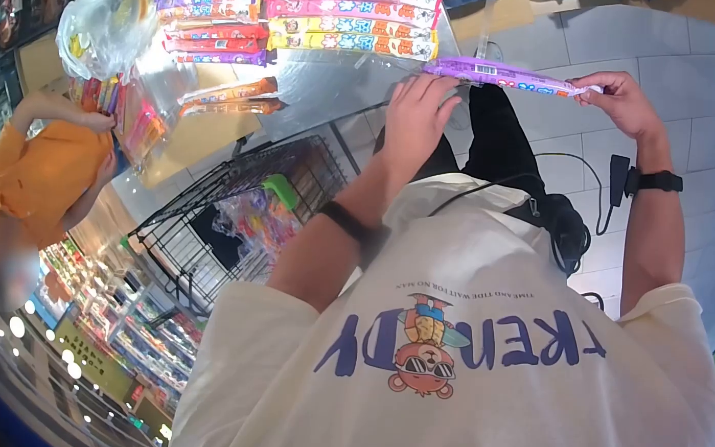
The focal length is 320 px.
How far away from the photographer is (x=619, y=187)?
317 mm

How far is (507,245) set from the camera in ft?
1.11

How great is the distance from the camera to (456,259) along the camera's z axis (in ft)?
1.02

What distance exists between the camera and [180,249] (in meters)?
1.13

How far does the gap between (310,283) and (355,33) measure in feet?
1.14

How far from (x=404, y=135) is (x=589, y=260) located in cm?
196.0

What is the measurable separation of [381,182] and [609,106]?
1.125 ft

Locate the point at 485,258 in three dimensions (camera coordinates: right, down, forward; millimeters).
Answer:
(138, 40, 322)

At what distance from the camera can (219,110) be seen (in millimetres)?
586

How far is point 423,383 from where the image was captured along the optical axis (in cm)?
20.1

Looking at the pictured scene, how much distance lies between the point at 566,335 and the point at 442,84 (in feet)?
1.08

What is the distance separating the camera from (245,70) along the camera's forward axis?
0.53 m

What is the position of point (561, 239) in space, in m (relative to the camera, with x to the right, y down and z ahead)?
(0.316, 0.030, 0.417)

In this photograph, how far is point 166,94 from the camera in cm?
62.3

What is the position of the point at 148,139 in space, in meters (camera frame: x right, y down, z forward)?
(-0.616, -0.220, 0.741)

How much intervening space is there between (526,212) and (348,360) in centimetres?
34.4

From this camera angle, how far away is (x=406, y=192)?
532 mm
